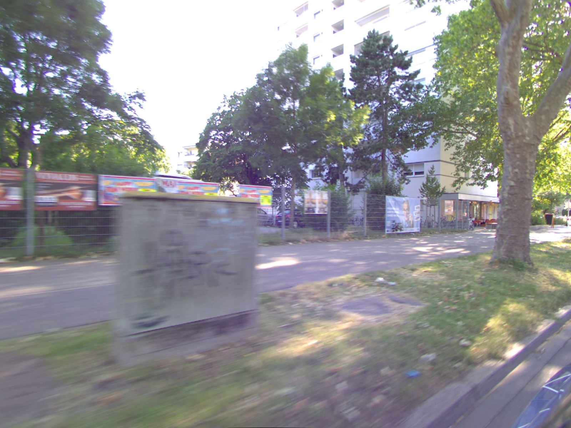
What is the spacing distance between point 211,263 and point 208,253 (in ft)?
4.84

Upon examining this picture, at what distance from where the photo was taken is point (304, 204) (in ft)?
43.2

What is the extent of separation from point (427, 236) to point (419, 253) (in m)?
6.88

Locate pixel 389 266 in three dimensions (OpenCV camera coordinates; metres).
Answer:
(2.28, 1.12, 7.93)

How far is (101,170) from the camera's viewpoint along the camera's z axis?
9089mm

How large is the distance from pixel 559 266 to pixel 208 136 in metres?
30.5

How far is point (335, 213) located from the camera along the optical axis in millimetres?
18528

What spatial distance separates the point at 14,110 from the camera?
405 inches

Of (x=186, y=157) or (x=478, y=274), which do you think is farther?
(x=186, y=157)

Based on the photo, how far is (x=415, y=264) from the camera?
26.4 feet

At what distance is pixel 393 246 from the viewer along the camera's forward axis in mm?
12076

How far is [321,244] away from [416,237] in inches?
254

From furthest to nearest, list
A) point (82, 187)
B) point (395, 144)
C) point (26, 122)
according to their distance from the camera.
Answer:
point (395, 144), point (26, 122), point (82, 187)

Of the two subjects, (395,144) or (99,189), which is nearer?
(99,189)

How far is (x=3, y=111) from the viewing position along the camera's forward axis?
27.8 ft

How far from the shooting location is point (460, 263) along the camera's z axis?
850 cm

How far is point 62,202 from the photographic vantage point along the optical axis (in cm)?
783

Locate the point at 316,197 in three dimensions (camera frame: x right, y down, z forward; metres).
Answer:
(1.18, -0.59, 13.60)

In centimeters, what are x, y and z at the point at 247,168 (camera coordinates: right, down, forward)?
(-399, -459, 3661)

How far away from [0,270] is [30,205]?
5.58ft

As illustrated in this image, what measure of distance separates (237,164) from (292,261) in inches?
1011

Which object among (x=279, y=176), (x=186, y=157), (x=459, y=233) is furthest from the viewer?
(x=186, y=157)

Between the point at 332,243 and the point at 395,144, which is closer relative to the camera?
the point at 332,243
